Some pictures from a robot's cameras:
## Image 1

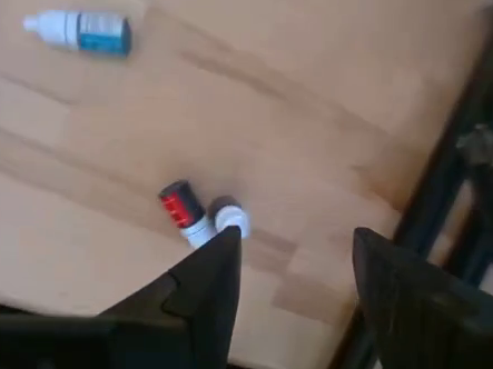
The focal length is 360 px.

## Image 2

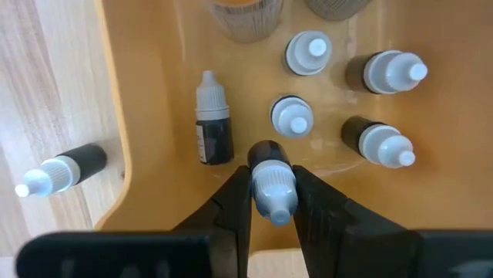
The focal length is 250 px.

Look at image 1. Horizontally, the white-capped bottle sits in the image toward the left.
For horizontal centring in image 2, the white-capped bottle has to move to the left.
